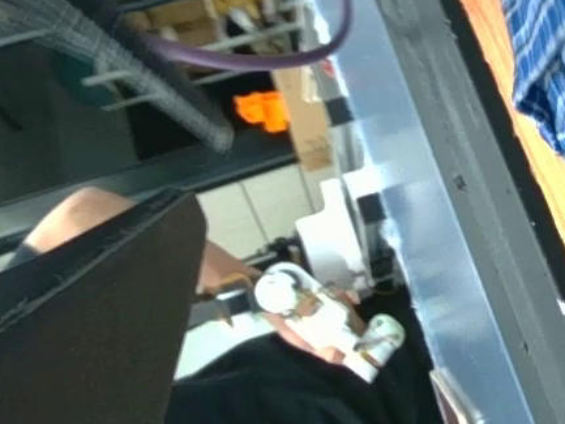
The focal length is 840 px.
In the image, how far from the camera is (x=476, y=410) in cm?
60.5

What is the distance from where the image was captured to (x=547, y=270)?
0.958ft

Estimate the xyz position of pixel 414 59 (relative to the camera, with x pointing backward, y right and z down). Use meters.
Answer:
(-0.405, 0.065, -0.075)

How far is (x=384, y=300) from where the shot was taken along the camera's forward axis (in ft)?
3.32

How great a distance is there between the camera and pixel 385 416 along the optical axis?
974mm

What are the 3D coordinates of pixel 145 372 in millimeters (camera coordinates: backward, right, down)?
(-129, -19, 22)

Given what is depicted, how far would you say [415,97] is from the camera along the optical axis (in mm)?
427

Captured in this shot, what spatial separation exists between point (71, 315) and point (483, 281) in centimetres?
31.8

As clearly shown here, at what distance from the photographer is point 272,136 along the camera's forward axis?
4.51 meters

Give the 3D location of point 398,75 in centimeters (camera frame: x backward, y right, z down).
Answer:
(-47.4, 6.7, -7.8)

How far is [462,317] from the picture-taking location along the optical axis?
521 mm

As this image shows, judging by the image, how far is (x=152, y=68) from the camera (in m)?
0.15

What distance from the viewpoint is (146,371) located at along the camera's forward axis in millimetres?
130
